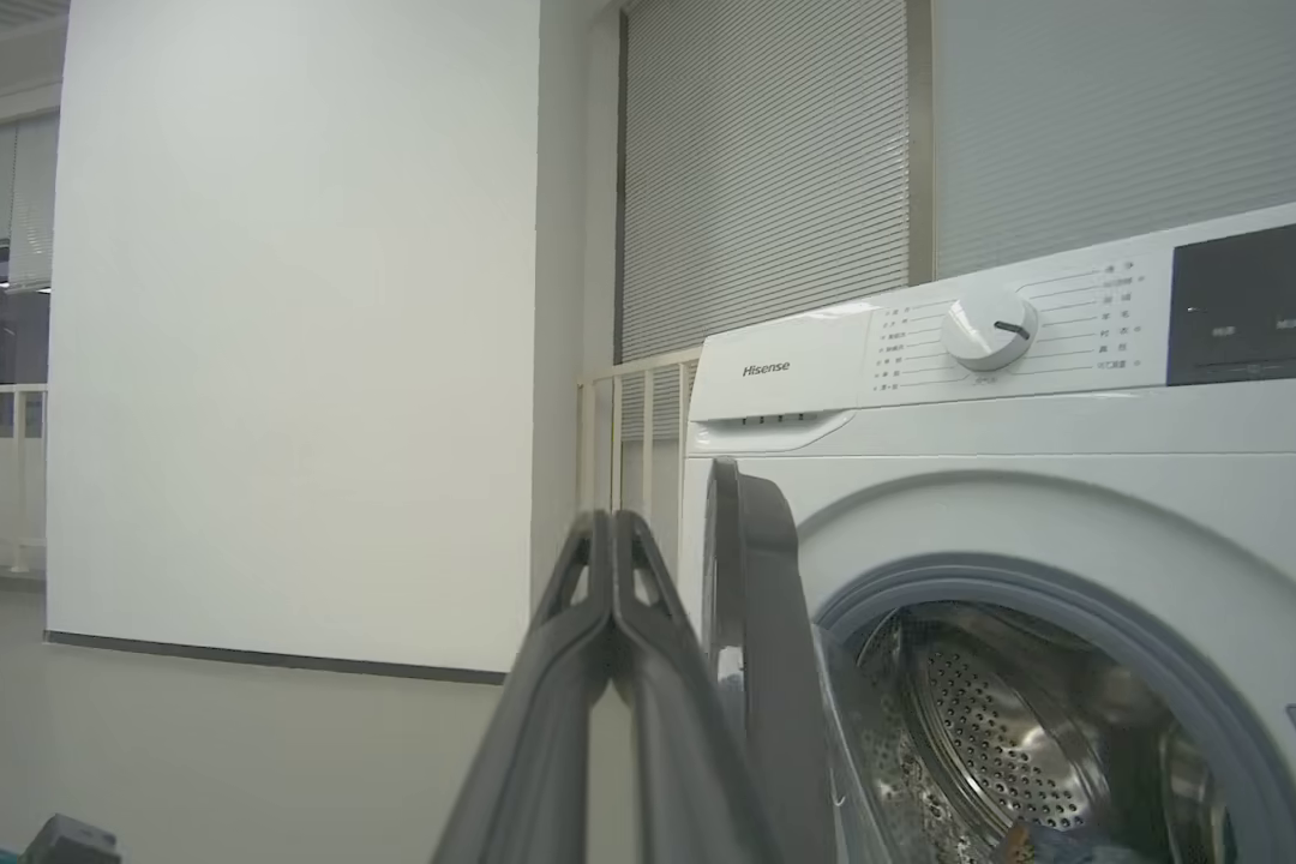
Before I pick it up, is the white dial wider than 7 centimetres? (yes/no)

no

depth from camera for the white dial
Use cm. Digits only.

35.7

